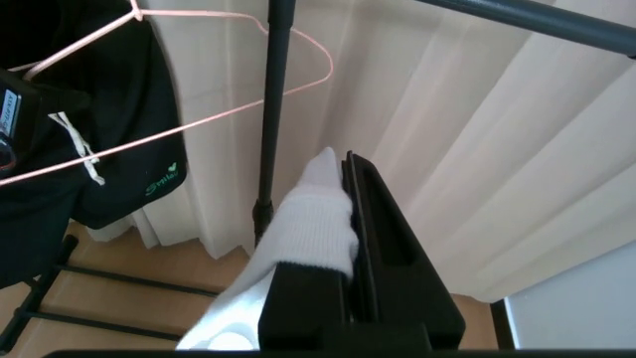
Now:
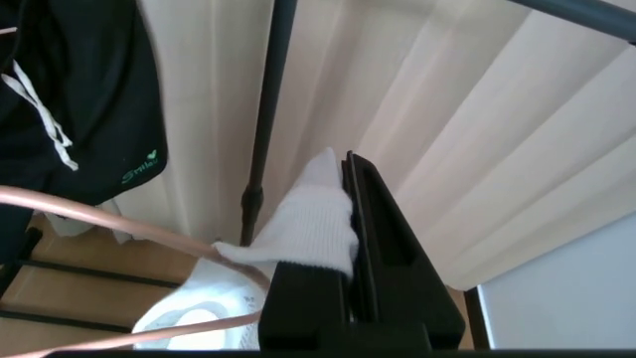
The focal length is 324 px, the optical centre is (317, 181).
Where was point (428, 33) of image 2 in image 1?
[436, 45]
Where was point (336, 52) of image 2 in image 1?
[345, 66]
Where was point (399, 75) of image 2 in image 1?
[410, 86]
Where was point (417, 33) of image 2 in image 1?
[425, 45]
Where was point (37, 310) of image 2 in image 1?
[73, 312]
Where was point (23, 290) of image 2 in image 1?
[61, 294]
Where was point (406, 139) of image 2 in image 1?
[420, 150]
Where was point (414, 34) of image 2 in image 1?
[422, 46]
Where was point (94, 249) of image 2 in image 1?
[125, 255]
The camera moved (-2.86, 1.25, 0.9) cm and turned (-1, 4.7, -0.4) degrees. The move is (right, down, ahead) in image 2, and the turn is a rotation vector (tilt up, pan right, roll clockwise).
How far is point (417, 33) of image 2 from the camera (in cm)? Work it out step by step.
Same point in image 1: (425, 45)
Lens distortion: small
Without the rotation = (425, 45) rotated by (1, -4.7, 0.4) degrees = (398, 42)
Parallax in x = 398 − 417 = -19 px
Pixels from centre = 398 − 317 = 81 px
Depth = (focal length × move right − pixels from centre × move ahead) / parallax = (324 × (-2.86) − 81 × 0.9) / (-19) = (-926.64 − 72.9) / (-19) = -999.54 / (-19) = 52.6 cm
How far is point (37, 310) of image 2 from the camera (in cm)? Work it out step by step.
Same point in image 1: (73, 312)
Lens distortion: small
Without the rotation = (73, 312) rotated by (1, -4.7, 0.4) degrees = (30, 312)
Parallax in x = 30 − 37 = -7 px, too small to triangulate
Depth ≈ 100.7 cm
